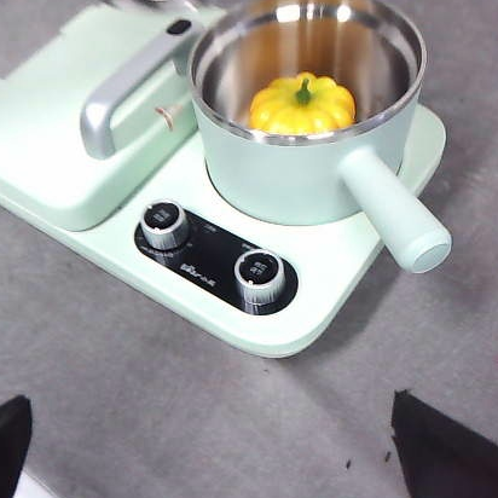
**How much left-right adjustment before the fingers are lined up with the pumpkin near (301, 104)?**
right 6.4 centimetres

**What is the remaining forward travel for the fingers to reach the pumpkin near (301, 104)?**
30.2 centimetres

